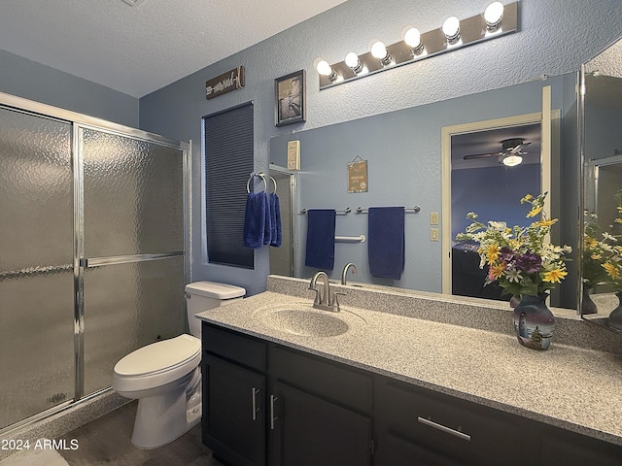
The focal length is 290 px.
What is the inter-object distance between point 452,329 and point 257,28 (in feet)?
6.54

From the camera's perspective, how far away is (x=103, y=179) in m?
1.94

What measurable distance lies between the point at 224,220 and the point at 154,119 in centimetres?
127

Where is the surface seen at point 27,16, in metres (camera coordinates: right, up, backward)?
(-1.62, 1.24, -1.66)

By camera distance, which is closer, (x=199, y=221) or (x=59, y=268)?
(x=59, y=268)

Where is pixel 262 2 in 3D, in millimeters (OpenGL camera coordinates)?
(-260, 1249, -1567)

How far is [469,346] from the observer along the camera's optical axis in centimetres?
105

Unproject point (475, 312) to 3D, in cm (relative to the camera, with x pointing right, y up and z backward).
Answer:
(69, -33, -122)

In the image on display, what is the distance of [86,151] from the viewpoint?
185cm

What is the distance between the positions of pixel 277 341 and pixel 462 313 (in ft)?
2.61

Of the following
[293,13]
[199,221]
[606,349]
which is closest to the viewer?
[606,349]

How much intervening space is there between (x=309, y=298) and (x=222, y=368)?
1.92 feet

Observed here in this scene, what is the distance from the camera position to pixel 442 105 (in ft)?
4.33

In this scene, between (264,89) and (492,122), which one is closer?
(492,122)

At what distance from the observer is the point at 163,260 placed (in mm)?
2297

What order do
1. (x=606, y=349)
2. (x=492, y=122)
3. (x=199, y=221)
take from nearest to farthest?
1. (x=606, y=349)
2. (x=492, y=122)
3. (x=199, y=221)

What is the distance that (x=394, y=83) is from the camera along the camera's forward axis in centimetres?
145

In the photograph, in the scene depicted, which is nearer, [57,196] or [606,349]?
[606,349]

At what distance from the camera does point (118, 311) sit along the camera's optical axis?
2.04 m

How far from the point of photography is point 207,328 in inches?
56.1

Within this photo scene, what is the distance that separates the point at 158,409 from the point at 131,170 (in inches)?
62.4

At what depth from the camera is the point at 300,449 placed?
1.11 metres

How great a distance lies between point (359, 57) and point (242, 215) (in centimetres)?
126
